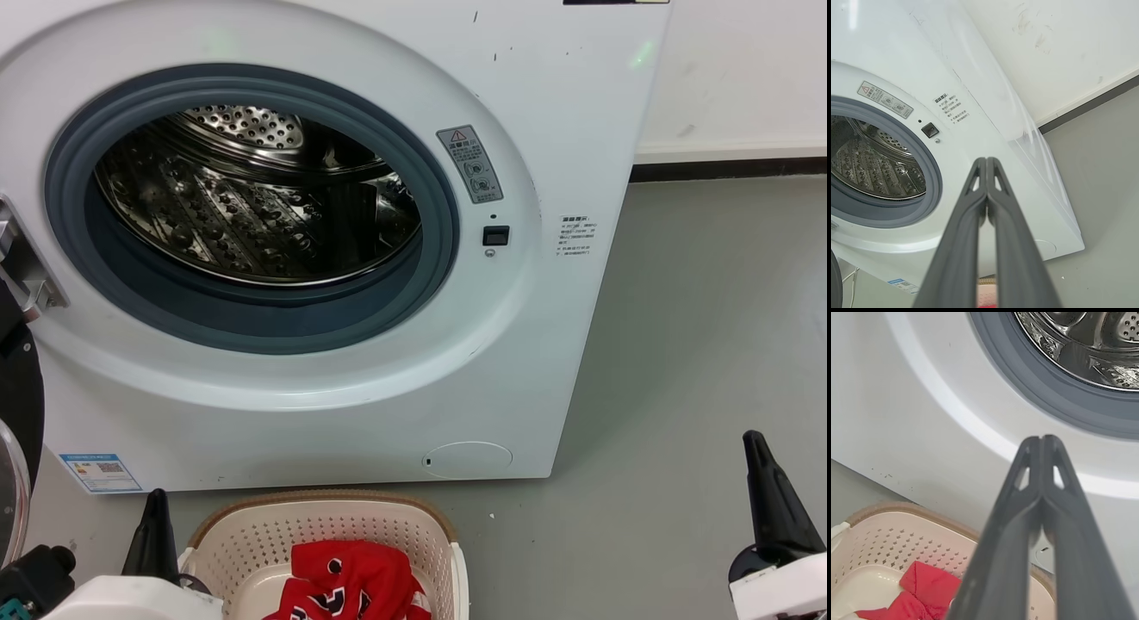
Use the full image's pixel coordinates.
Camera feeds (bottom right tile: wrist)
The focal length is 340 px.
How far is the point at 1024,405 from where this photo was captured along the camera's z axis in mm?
382

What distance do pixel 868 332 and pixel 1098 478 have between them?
30.9 centimetres

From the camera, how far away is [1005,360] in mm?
348

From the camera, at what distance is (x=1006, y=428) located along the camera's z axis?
1.353ft

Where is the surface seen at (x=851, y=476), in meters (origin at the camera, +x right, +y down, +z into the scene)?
(-0.206, 0.014, 0.581)

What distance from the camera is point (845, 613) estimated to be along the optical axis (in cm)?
48.4

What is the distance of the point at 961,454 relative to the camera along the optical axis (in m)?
0.446

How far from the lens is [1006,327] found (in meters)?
0.340

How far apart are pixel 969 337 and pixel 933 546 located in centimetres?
26.9

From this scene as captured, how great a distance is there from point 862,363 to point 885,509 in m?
0.166

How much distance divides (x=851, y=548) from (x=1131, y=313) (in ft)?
2.015

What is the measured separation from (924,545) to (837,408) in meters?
0.208

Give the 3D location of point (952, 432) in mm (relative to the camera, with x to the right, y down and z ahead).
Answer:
(-38, -42, 422)

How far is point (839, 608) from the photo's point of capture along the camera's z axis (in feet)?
1.581

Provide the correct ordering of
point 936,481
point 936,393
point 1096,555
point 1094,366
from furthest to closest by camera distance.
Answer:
point 1094,366 → point 936,481 → point 936,393 → point 1096,555

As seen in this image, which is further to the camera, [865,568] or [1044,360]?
[865,568]

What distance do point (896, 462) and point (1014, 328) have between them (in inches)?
9.89

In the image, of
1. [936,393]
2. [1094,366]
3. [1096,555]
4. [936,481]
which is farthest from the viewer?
[1094,366]

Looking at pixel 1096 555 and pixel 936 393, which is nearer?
pixel 1096 555

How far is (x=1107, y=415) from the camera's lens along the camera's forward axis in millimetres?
352

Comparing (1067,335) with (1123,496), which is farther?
(1067,335)

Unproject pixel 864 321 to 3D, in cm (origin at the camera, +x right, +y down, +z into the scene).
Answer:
(-12.0, -14.5, 34.9)

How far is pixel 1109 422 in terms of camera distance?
0.355 m
